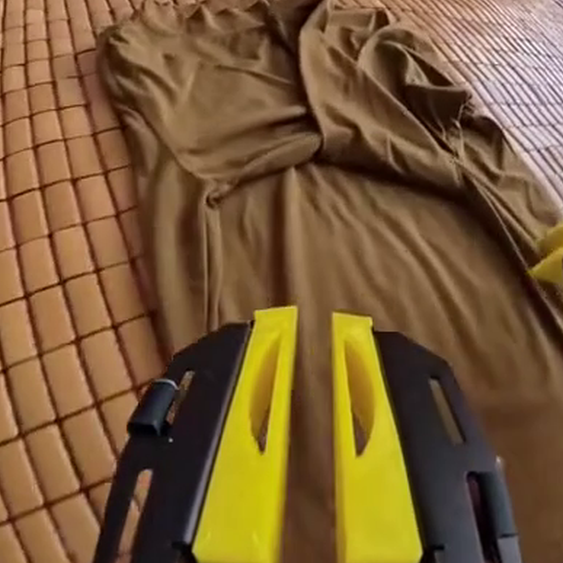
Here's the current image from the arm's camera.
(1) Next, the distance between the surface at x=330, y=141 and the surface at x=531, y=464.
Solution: The real-world distance between the surface at x=330, y=141 and the surface at x=531, y=464 is approximately 29.7 cm.
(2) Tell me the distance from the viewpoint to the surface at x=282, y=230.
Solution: The depth of the surface at x=282, y=230 is 28.4 cm.
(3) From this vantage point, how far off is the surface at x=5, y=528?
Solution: From the lens, the surface at x=5, y=528 is about 17.1 cm away.
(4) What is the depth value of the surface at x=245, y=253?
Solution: The camera sees the surface at x=245, y=253 at a depth of 27.4 cm.
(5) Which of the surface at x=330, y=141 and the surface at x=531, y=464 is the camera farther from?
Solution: Comparing how far the surface at x=330, y=141 and the surface at x=531, y=464 are from the camera, the farther is the surface at x=330, y=141.
